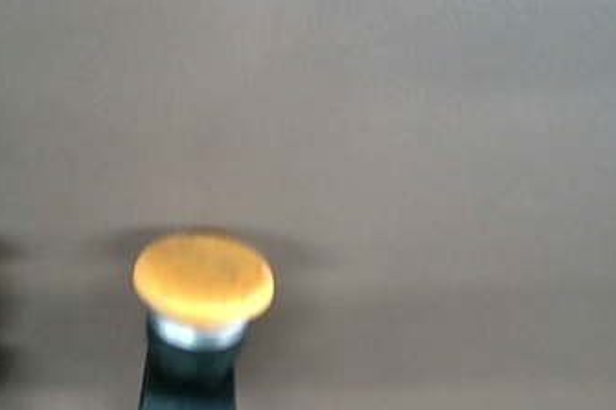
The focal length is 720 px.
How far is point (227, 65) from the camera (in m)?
0.200
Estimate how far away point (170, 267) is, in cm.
19.9
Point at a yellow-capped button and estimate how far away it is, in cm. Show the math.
Position in the image: (201, 278)
Edges: (133, 280), (273, 280)
Apparent size = 273 - 133 = 140 px
Physical size: about 3.9 cm
Distance from the camera = focal length * physical size / apparent size = 720 * 3.9 / 140 = 20.1 cm
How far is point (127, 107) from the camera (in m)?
0.204
